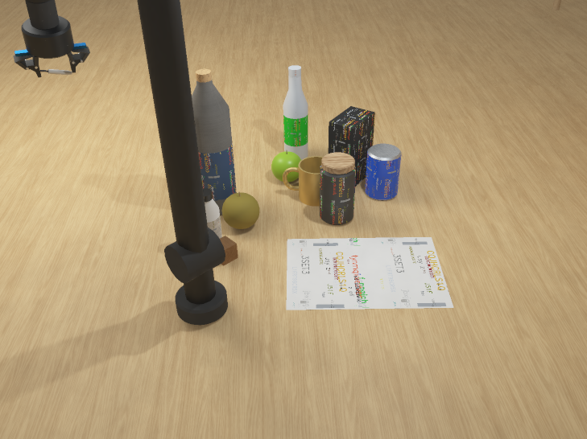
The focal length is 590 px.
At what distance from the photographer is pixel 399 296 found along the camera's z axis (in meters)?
1.08

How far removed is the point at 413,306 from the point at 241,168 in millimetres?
606

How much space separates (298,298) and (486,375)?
0.34m

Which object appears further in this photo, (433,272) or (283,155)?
(283,155)

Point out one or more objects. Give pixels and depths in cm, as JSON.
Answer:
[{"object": "box", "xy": [353, 137], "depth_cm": 129.5}, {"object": "mug", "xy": [307, 180], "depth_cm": 129.3}, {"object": "can", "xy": [382, 171], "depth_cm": 129.0}, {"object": "jar", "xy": [337, 188], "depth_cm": 120.4}]

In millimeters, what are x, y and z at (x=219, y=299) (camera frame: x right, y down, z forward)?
(-128, 139, 1029)

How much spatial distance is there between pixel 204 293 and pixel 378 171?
496 mm

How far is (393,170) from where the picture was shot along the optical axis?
1.29 meters

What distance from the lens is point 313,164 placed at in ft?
4.42

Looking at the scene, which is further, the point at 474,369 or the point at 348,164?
the point at 348,164

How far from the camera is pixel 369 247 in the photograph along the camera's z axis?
119.9cm

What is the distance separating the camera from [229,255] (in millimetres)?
1158

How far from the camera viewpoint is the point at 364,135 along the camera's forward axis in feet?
4.39

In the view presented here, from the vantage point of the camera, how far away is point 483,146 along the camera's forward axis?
153.8 cm

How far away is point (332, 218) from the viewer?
1.25 meters

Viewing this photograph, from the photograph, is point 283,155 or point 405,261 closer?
point 405,261

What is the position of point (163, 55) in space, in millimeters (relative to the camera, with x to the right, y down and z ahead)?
(-168, -211, 768)

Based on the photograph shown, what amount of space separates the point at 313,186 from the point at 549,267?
19.76 inches
